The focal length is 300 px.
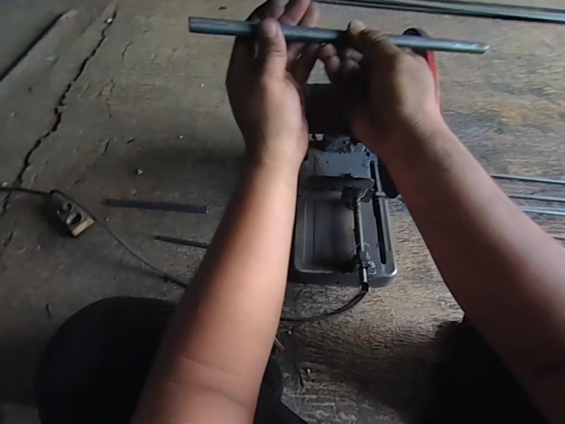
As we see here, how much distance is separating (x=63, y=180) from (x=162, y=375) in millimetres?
934

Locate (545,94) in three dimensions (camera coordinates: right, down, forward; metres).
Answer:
(0.999, -0.445, 1.156)

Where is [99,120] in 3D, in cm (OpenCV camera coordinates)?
(-66.0, -33.1, 109.8)

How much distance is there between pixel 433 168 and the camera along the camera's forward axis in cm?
25.4

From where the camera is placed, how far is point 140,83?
122.0 centimetres

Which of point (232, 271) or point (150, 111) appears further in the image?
point (150, 111)

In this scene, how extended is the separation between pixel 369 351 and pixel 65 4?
2132mm

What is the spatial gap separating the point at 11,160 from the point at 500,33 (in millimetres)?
1991

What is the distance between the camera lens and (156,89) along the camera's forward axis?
3.937 ft

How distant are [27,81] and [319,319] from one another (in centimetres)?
146.1

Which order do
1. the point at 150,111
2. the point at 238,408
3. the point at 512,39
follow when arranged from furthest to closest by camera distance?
the point at 512,39 → the point at 150,111 → the point at 238,408

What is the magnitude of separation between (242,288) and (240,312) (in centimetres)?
2.0

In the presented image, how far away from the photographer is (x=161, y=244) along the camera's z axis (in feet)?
2.75

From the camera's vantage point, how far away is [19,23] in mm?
1513

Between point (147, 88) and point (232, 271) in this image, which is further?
point (147, 88)

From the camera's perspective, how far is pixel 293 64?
294mm

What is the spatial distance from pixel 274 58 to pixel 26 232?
37.48 inches

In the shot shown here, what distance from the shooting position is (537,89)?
115.1 cm

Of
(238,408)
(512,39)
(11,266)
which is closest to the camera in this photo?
(238,408)

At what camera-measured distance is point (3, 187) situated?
36.84 inches

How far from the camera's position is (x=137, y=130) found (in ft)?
3.54

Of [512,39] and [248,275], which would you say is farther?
[512,39]

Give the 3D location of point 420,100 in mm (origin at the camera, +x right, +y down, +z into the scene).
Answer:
(114, -92, 251)
